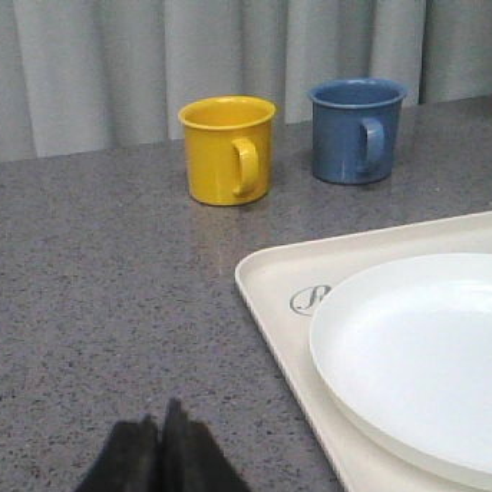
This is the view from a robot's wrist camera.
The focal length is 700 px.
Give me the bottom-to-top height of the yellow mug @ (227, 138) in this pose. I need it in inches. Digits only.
2.6

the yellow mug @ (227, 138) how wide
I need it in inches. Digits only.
2.6

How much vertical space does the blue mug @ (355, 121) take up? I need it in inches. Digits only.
2.6

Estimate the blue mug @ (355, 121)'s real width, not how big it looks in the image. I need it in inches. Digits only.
2.6

